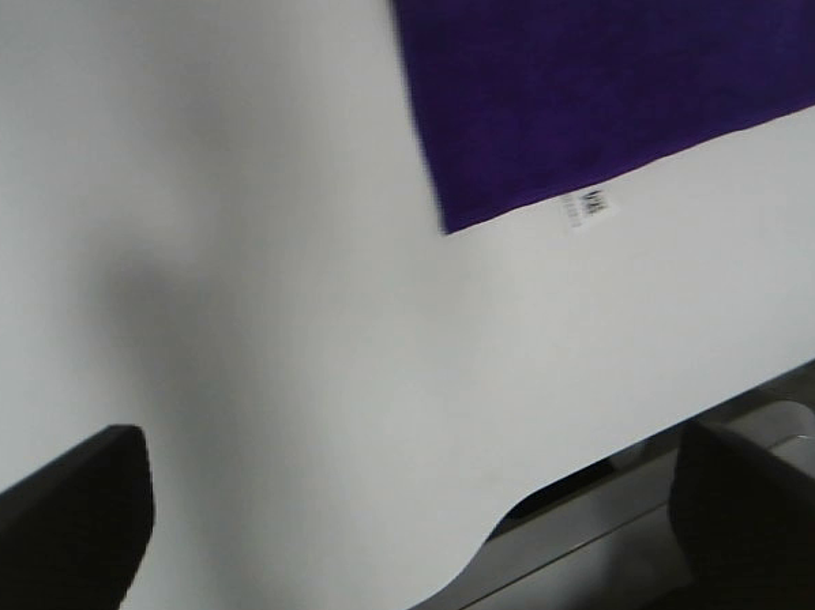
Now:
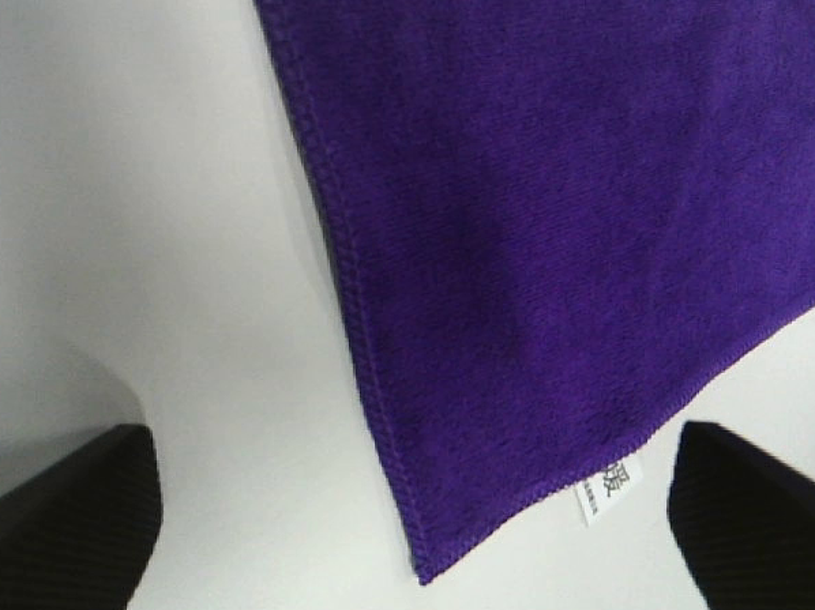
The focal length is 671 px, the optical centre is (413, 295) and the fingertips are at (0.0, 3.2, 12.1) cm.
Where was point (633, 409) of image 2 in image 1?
[603, 153]
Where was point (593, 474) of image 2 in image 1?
[572, 191]
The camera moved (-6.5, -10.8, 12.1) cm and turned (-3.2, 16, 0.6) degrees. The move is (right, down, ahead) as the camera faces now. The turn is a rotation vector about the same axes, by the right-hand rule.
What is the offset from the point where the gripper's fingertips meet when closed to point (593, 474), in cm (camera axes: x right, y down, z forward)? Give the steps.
In image 1: (572, 191)
Lens distortion: small
Without the rotation = (572, 191) rotated by (3.2, -16, -0.6) degrees = (381, 155)
Shift in y = 155 − 474 = -319 px
Pixels from centre = 155 − 295 = -140 px
Depth = (focal length × move down − pixels from centre × move ahead) / shift = (671 × (-10.8) − (-140) × 12.1) / (-319) = (-7246.8 − (-1694)) / (-319) = -5552.8 / (-319) = 17.4 cm
Right of the camera = (x − centre x) × depth / focal length = (593 − 413) × 17.4 / 671 = 4.7 cm
Down from the camera = (y − centre y) × depth / focal length = (474 − 295) × 17.4 / 671 = 4.6 cm
Offset = (right, down, depth) − fingertips = (4.7, 4.6, 17.4) − (0.0, 3.2, 12.1) = (4.7, 1.4, 5.3) cm
Between the fingers? no
